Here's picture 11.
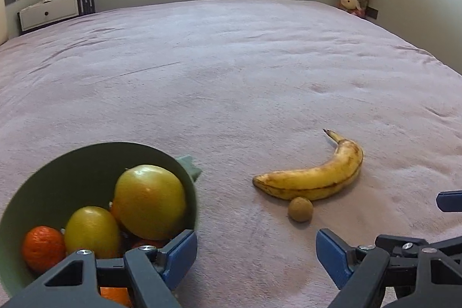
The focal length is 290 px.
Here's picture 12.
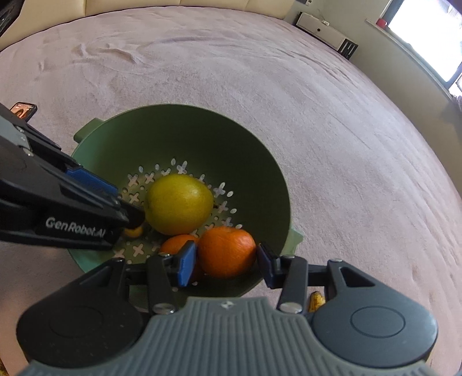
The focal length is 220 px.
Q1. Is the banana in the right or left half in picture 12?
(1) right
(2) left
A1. 1

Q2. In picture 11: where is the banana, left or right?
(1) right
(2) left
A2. 1

